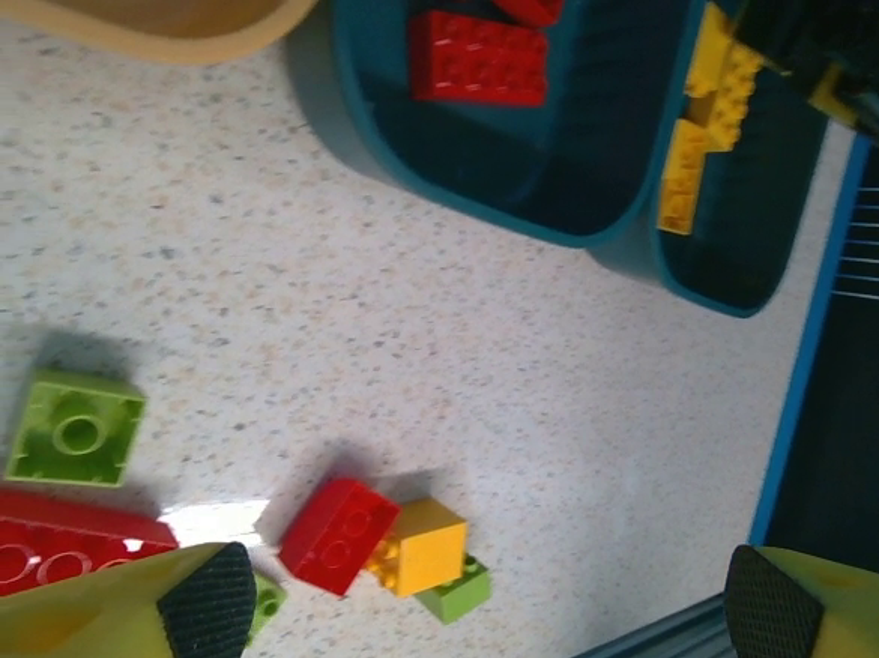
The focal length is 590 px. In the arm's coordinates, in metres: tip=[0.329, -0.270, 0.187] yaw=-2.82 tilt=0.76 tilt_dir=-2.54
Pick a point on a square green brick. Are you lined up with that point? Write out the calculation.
Square green brick: pixel (75, 430)
Where the gripper would land if lowered vertically: (179, 357)
Gap right in the picture ≈ -0.039 m
Gap up in the picture ≈ -0.015 m
Picture right, in the arm's axes = (cos(yaw), sin(yaw)) = (cos(-2.82), sin(-2.82)) = (-0.949, -0.316)
Picture up, in the arm's axes = (-sin(yaw), cos(yaw)) = (0.316, -0.949)
Move = gap right * picture right + gap up * picture up = -0.039 * (-0.949, -0.316) + (-0.015) * (0.316, -0.949) = (0.032, 0.027) m
Target = tip + move = (0.329, -0.270) + (0.032, 0.027) = (0.361, -0.243) m
Distance to move = sqrt(0.032^2 + 0.027^2) = 0.042 m
Lined up (within 0.02 m)? 0.042 >= 0.02, so no
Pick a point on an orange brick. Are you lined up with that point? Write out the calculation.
Orange brick: pixel (422, 546)
Where the gripper would land if lowered vertically: (179, 357)
Gap right in the picture ≈ 0.084 m
Gap up in the picture ≈ -0.103 m
Picture right, in the arm's axes = (cos(yaw), sin(yaw)) = (cos(-2.82), sin(-2.82)) = (-0.949, -0.316)
Picture up, in the arm's axes = (-sin(yaw), cos(yaw)) = (0.316, -0.949)
Move = gap right * picture right + gap up * picture up = 0.084 * (-0.949, -0.316) + (-0.103) * (0.316, -0.949) = (-0.112, 0.071) m
Target = tip + move = (0.329, -0.270) + (-0.112, 0.071) = (0.217, -0.199) m
Distance to move = sqrt((-0.112)^2 + 0.071^2) = 0.133 m
Lined up (within 0.02 m)? 0.133 >= 0.02, so no
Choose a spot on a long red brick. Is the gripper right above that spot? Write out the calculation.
Long red brick: pixel (60, 547)
Where the gripper would land if lowered vertically: (179, 357)
Gap right in the picture ≈ -0.049 m
Gap up in the picture ≈ -0.052 m
Picture right, in the arm's axes = (cos(yaw), sin(yaw)) = (cos(-2.82), sin(-2.82)) = (-0.949, -0.316)
Picture up, in the arm's axes = (-sin(yaw), cos(yaw)) = (0.316, -0.949)
Move = gap right * picture right + gap up * picture up = -0.049 * (-0.949, -0.316) + (-0.052) * (0.316, -0.949) = (0.030, 0.065) m
Target = tip + move = (0.329, -0.270) + (0.030, 0.065) = (0.359, -0.205) m
Distance to move = sqrt(0.030^2 + 0.065^2) = 0.072 m
Lined up (within 0.02 m)? 0.072 >= 0.02, so no
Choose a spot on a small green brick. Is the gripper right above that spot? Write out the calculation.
Small green brick: pixel (451, 589)
Where the gripper would land if lowered vertically: (179, 357)
Gap right in the picture ≈ 0.102 m
Gap up in the picture ≈ -0.137 m
Picture right, in the arm's axes = (cos(yaw), sin(yaw)) = (cos(-2.82), sin(-2.82)) = (-0.949, -0.316)
Picture up, in the arm's axes = (-sin(yaw), cos(yaw)) = (0.316, -0.949)
Move = gap right * picture right + gap up * picture up = 0.102 * (-0.949, -0.316) + (-0.137) * (0.316, -0.949) = (-0.140, 0.098) m
Target = tip + move = (0.329, -0.270) + (-0.140, 0.098) = (0.189, -0.172) m
Distance to move = sqrt((-0.140)^2 + 0.098^2) = 0.171 m
Lined up (within 0.02 m)? 0.171 >= 0.02, so no
